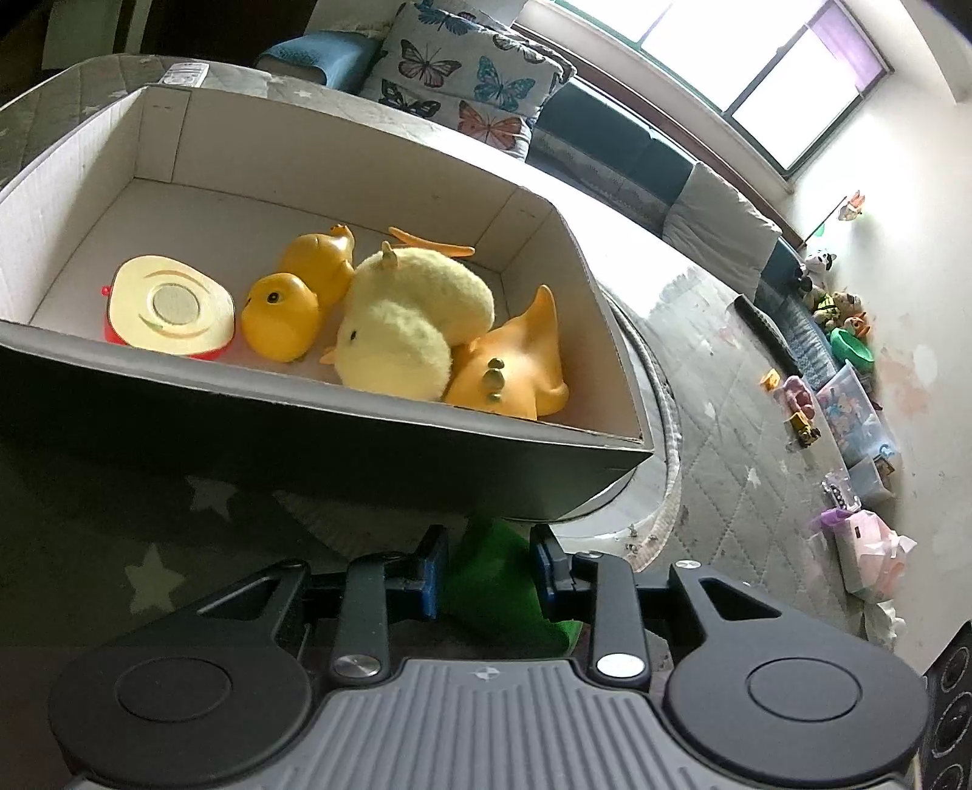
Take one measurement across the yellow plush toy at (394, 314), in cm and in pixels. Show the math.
Physical size ≈ 5.6 cm
Edge pixels: (346, 295), (467, 342)
Apparent size = √((467 − 346)² + (342 − 295)²) = 130 px
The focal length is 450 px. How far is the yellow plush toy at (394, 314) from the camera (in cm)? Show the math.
Distance = focal length × physical size ÷ apparent size = 450 × 5.6 ÷ 130 = 19.4 cm
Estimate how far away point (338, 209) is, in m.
0.249
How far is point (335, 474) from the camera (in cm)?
14.6
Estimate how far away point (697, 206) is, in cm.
169.4
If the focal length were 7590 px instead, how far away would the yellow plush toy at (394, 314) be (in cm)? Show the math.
Distance = focal length × physical size ÷ apparent size = 7590 × 5.6 ÷ 130 = 327.0 cm
